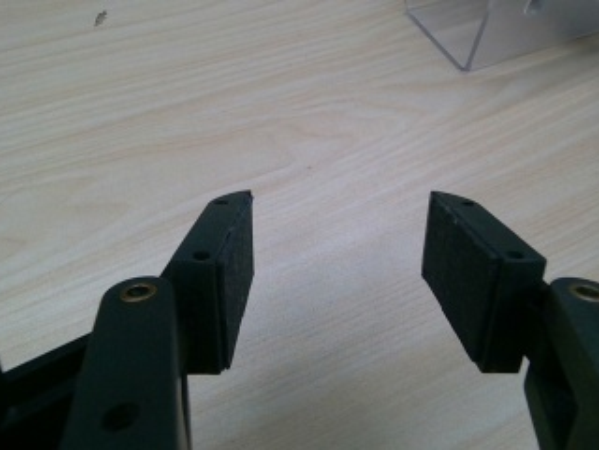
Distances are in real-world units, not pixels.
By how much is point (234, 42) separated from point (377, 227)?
0.14 metres

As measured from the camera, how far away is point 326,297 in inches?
6.02

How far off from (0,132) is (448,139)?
0.711 feet

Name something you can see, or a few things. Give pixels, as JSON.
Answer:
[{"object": "clear plastic stand", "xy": [480, 36]}]

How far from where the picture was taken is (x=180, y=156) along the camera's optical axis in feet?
0.63

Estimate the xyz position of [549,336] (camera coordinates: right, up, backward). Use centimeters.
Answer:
(4.3, -1.9, -6.8)

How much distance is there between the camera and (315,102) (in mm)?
208

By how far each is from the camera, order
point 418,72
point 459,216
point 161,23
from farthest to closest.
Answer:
point 161,23
point 418,72
point 459,216

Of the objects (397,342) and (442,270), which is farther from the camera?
(397,342)

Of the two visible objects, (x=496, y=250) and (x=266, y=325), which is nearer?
(x=496, y=250)

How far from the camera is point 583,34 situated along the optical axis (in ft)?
0.76

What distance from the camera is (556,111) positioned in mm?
201

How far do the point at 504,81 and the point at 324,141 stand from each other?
10.7 cm

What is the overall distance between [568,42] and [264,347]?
24.2 cm

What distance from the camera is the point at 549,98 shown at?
206mm

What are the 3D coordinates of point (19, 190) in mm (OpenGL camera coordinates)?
(-123, 15, -183)

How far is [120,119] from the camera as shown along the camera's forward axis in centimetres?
20.4

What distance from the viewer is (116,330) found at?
6.4cm
